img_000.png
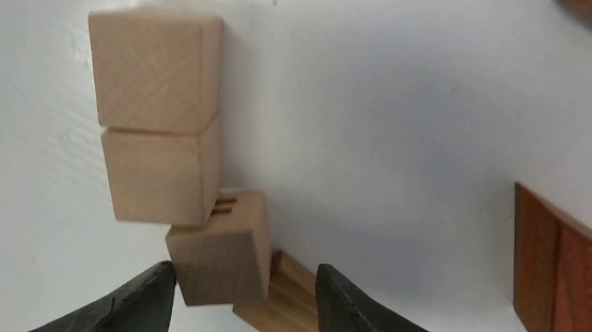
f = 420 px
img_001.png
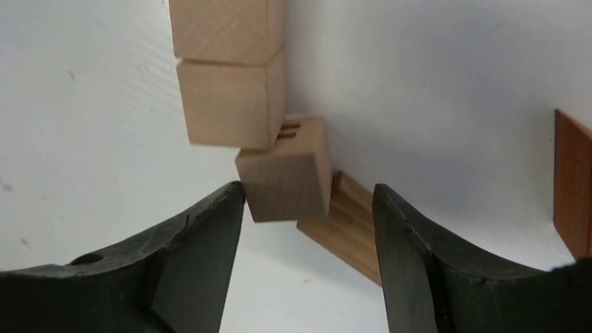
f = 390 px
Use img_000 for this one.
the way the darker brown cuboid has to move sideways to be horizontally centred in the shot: left.
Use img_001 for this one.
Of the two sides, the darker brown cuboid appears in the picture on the right.
